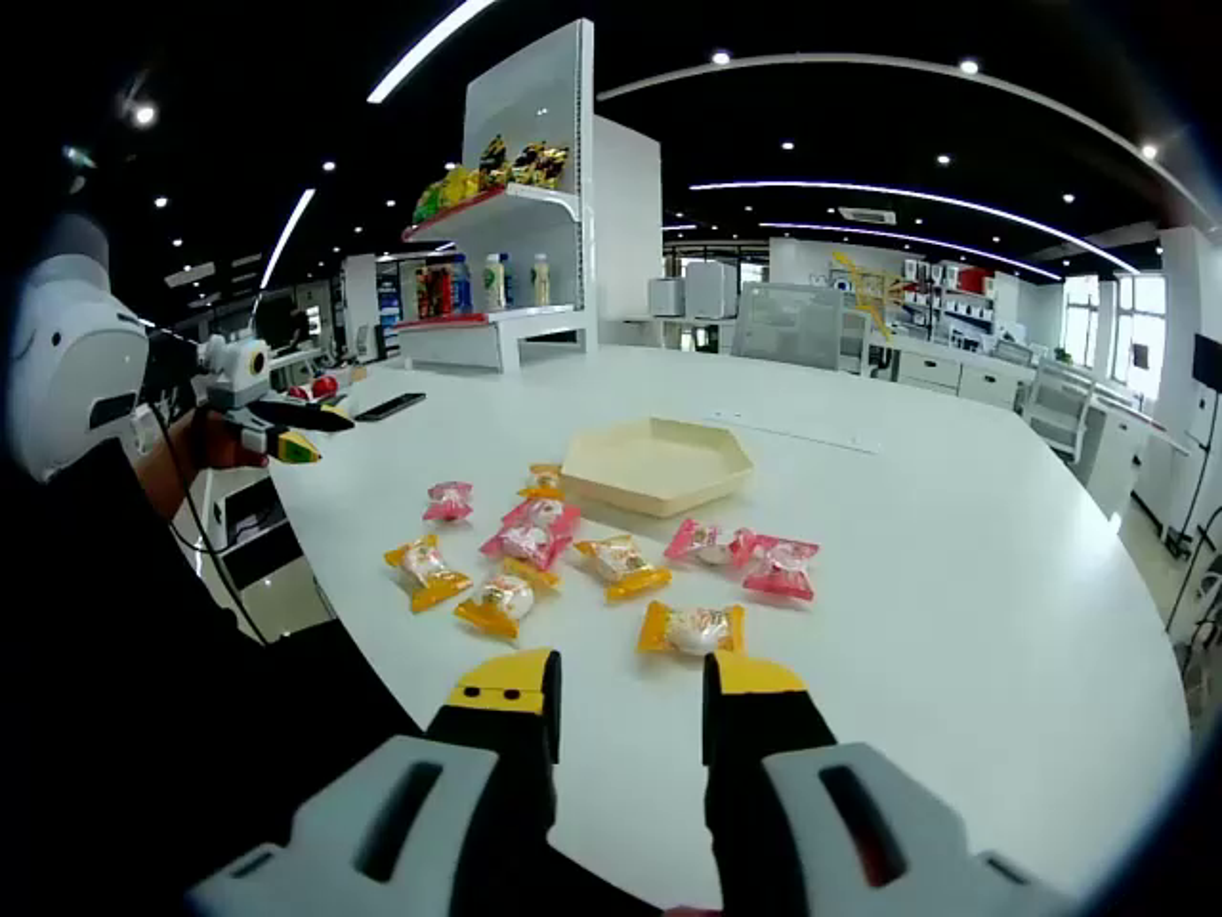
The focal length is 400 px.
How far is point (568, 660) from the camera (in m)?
0.226
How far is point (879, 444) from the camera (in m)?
0.531
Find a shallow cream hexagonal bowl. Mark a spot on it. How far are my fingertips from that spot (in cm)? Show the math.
Where the fingertips would meet: pixel (660, 624), depth ≈ 12.8 cm
Shallow cream hexagonal bowl: pixel (655, 467), depth ≈ 46.9 cm
Forward = object depth - fingertip depth = 46.9 - 12.8 = 34.1 cm
Right of the fingertips ≈ 2.2 cm
Down from the fingertips ≈ -4.8 cm
Straight-line distance = √(forward² + right² + down²) = √(34.1² + 2.2² + (-4.8)²) = 34.5 cm
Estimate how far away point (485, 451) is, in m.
0.540
